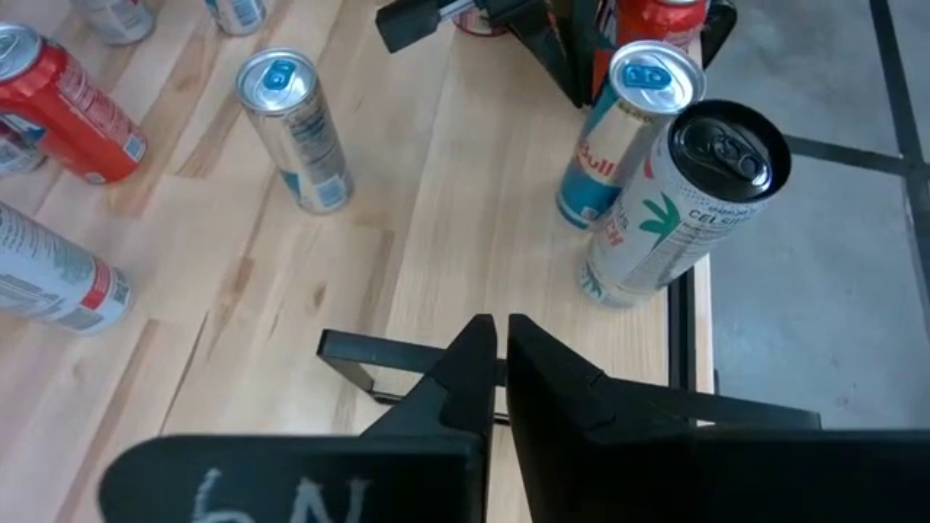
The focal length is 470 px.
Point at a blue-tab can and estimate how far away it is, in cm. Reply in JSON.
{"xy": [279, 89], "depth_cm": 29.6}
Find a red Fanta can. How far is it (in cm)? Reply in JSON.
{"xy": [63, 114], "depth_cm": 33.7}
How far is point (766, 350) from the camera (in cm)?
122.2
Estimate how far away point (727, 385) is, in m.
1.182
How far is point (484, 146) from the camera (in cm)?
38.9
